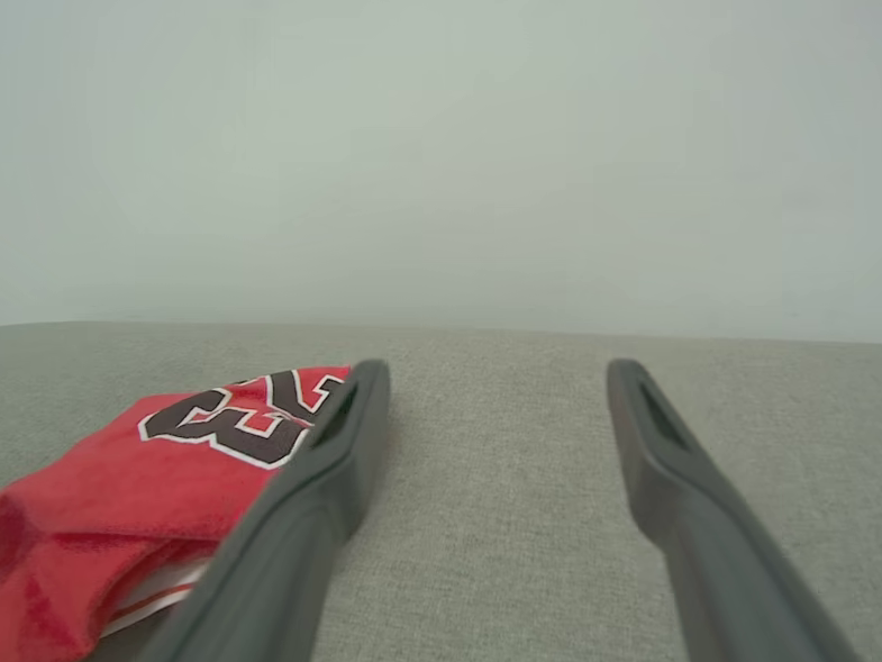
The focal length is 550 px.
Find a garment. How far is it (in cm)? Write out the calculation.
Location: (82, 549)
Endpoints: (45, 467), (151, 614)
Span in pixels = sqrt((151 - 45)**2 + (614 - 467)**2) = 181 px
Physical span ~ 7.4 cm
Distance = focal length * physical span / span in pixels = 550 * 7.4 / 181 = 22.5 cm
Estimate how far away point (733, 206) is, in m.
0.542
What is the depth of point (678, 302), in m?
0.604
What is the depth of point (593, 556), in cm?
25.4
